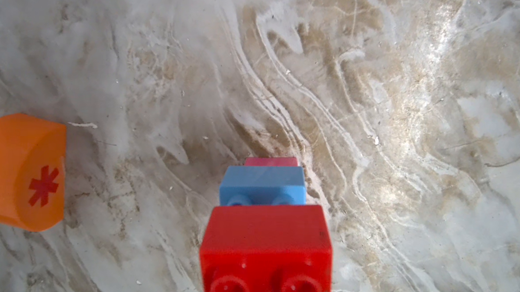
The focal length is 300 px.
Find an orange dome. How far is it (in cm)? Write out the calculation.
Pixel: (11, 172)
Opposite edges: (10, 225), (14, 114)
Apparent size = √((14 - 10)² + (225 - 114)²) = 111 px
Actual size ≈ 6.0 cm
Distance = focal length · actual size / apparent size = 300 · 6.0 / 111 = 16.2 cm
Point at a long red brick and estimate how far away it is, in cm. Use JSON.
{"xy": [265, 248], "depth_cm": 7.0}
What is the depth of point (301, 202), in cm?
10.6
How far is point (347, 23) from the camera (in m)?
0.16
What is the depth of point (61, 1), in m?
0.17
